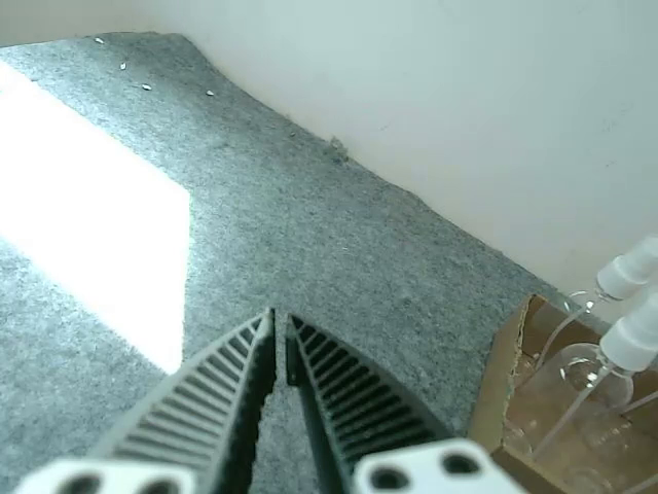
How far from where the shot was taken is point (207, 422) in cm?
8.8

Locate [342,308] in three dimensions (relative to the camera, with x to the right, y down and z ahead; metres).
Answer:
(0.012, 0.042, 0.337)

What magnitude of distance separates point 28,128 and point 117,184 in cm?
9.3

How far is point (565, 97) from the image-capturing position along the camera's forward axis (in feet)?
1.335

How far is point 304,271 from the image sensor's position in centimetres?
35.4

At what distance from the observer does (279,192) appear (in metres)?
0.409

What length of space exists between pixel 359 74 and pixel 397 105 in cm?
5.3

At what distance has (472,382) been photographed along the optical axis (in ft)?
1.103

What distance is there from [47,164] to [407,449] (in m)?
0.363

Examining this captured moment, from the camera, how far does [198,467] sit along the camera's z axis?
0.256 ft

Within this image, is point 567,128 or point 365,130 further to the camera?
point 365,130

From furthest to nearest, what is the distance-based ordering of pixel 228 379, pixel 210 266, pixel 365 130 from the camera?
pixel 365 130, pixel 210 266, pixel 228 379

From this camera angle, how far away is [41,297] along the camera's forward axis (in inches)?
10.57

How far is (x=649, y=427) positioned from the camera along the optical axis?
342 mm

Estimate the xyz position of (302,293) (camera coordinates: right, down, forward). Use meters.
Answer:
(-0.018, 0.032, 0.337)

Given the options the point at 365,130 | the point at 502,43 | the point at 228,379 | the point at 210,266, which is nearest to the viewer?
the point at 228,379

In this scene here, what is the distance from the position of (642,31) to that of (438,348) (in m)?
0.299

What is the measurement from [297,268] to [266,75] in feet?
0.972

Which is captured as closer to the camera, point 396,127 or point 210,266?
point 210,266

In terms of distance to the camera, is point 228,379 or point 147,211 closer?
point 228,379

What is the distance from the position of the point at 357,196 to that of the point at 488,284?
0.145 m

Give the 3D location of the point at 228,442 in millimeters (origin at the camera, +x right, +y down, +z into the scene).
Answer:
(-18, 34, 83)

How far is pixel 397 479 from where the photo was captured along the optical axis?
2.89 inches
